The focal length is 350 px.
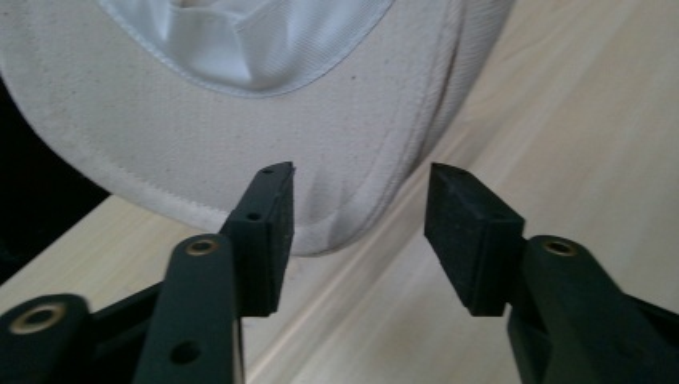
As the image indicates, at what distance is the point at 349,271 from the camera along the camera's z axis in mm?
249

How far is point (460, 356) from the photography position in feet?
0.62

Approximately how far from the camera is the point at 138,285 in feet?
1.06

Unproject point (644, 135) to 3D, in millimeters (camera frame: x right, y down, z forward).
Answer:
(204, -38, 231)

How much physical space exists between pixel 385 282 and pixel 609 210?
0.470 feet

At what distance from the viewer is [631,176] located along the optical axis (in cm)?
21.5

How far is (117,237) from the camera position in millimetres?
386

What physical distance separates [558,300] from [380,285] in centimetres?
17.9

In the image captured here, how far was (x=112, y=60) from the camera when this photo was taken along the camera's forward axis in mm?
181

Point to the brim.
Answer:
(241, 136)

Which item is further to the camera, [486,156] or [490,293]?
[486,156]

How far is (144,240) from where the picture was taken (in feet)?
1.19

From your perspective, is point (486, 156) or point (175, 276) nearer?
point (175, 276)

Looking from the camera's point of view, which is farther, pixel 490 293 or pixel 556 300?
pixel 490 293

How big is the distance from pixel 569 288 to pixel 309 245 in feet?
0.37

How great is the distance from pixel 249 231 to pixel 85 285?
0.37 metres

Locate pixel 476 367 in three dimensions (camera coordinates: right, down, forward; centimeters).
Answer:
(7.2, 9.2, 18.2)

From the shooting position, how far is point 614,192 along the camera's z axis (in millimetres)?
213
